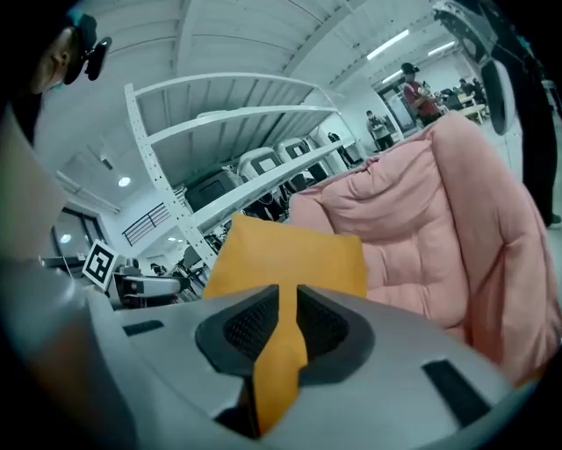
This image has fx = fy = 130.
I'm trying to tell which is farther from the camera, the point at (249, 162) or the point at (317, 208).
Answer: The point at (249, 162) is deeper.
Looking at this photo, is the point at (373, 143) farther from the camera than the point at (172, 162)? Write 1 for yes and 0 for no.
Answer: 1
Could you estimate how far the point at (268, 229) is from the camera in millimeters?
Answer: Around 305 mm.
